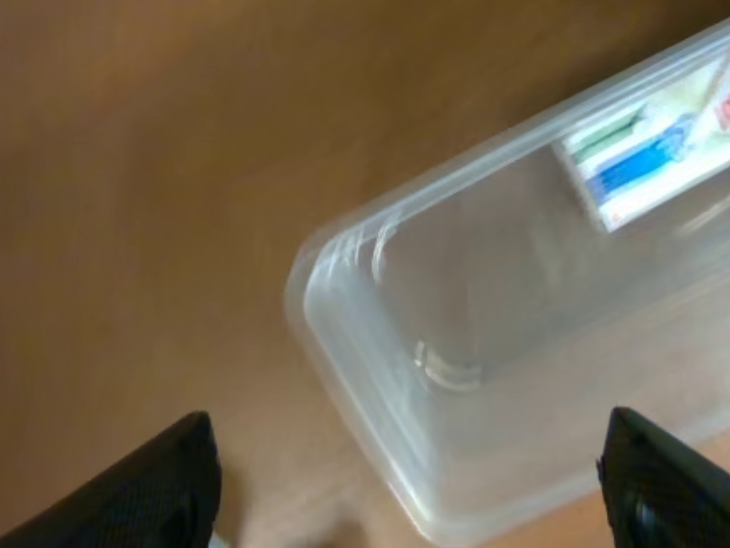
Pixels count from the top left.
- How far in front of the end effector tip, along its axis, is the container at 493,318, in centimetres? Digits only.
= 18.3
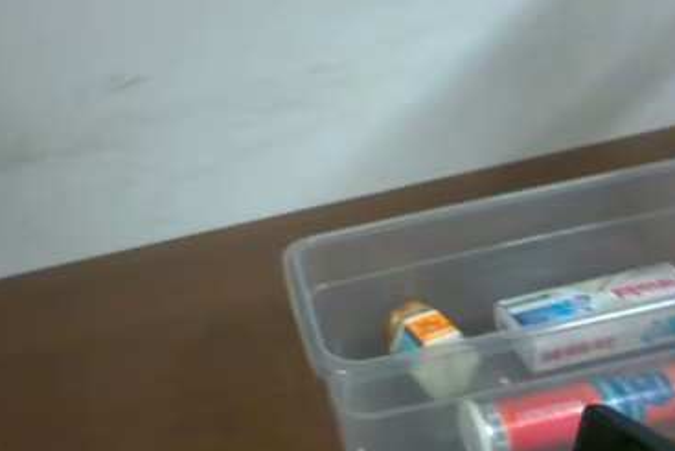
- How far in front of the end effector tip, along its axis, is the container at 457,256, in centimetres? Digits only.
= 26.6
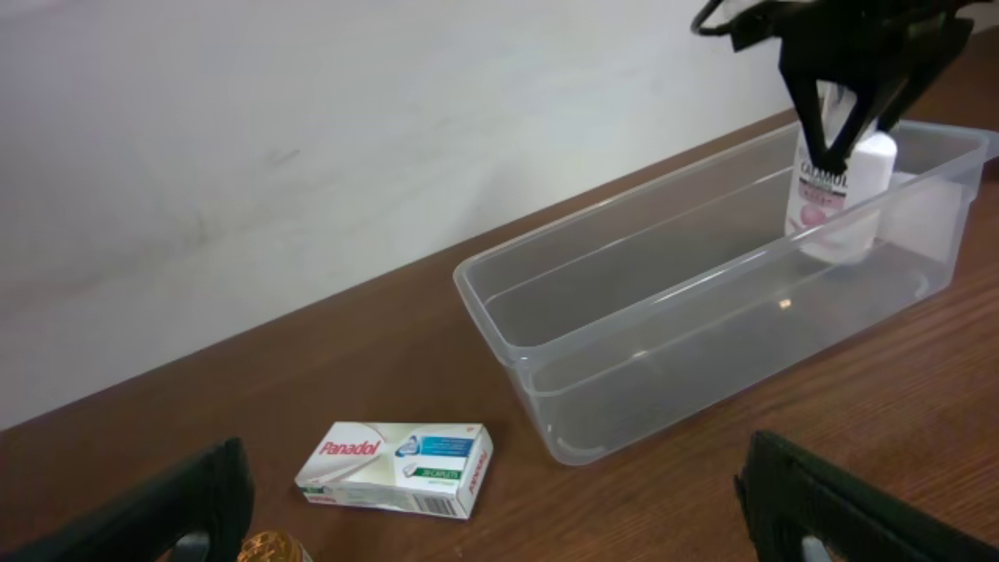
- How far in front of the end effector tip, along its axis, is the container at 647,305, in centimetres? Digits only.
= 15.5
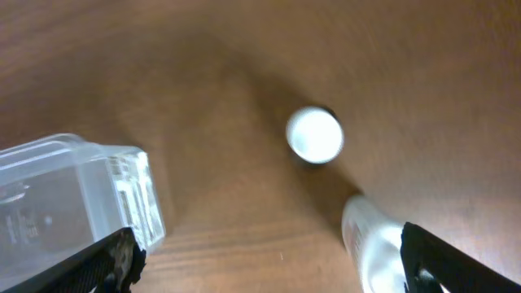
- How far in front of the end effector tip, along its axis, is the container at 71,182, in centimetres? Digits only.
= 19.3
